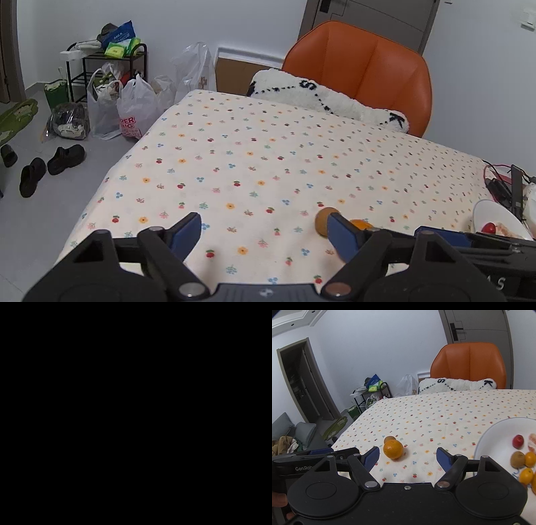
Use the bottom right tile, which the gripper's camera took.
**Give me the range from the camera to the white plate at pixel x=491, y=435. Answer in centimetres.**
approximately 16.9 centimetres

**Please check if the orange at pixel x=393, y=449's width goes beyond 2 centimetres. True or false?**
true

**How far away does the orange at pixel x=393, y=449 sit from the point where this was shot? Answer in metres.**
approximately 0.222 metres

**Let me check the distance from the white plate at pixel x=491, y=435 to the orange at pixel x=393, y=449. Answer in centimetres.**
approximately 17.6 centimetres

